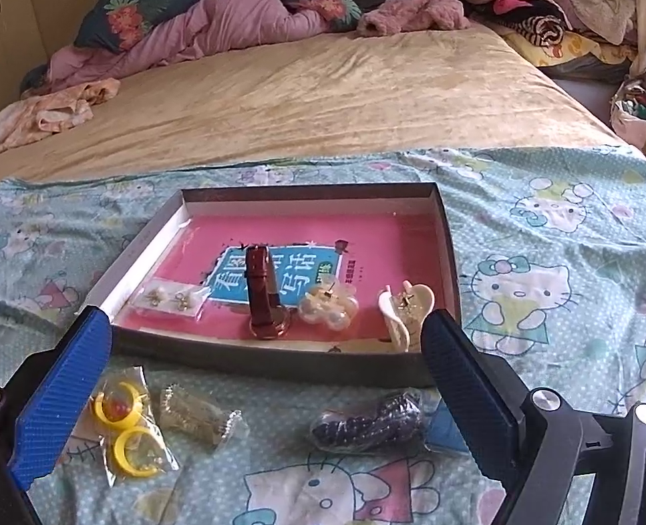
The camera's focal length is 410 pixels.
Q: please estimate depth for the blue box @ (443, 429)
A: about 234 mm
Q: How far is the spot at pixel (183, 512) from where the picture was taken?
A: about 221 mm
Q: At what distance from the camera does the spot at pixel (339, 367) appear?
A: about 271 mm
